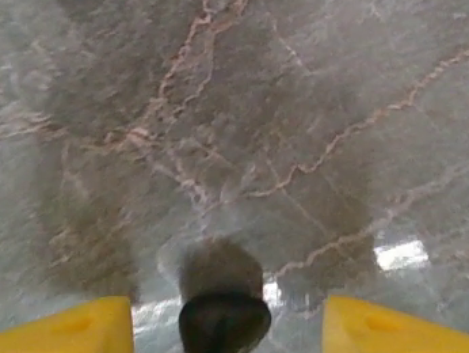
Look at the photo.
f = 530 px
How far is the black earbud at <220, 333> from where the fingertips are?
approx. 0.4 centimeters
